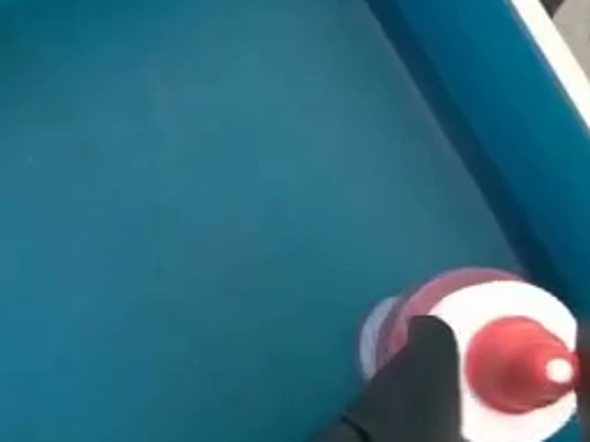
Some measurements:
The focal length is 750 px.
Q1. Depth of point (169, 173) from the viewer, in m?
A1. Approx. 0.219 meters

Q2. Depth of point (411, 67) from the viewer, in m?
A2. Approx. 0.222 meters

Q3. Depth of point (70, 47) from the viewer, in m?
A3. Approx. 0.223 meters

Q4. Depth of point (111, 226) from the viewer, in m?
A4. Approx. 0.217 meters

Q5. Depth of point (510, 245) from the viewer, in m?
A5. Approx. 0.215 meters

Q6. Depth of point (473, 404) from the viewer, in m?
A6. Approx. 0.112 meters

